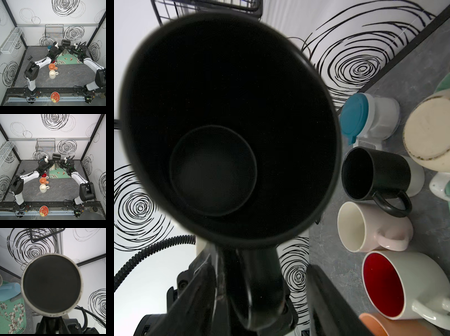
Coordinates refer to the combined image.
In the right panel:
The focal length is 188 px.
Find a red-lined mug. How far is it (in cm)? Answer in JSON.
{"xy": [405, 282], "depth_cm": 24.7}
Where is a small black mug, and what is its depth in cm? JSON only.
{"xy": [375, 174], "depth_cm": 28.4}
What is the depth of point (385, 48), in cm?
40.6
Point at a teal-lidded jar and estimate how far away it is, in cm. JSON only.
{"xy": [367, 116], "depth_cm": 35.2}
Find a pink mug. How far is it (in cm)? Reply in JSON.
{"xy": [369, 227], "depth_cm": 29.6}
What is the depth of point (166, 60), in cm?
6.9
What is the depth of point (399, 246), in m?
0.267
